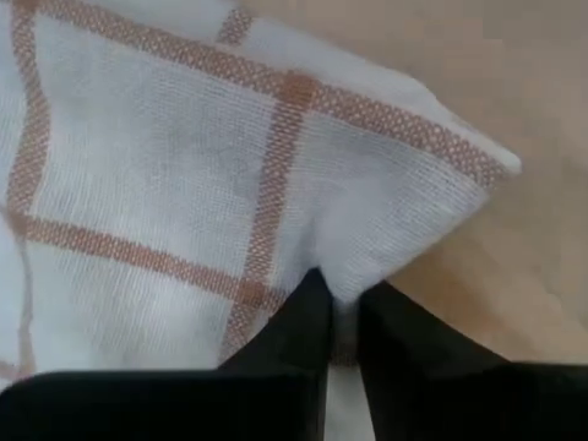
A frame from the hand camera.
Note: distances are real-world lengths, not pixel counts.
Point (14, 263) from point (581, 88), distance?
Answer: 16.4 centimetres
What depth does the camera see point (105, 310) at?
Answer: 11.6 centimetres
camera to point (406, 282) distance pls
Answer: 10.9 centimetres
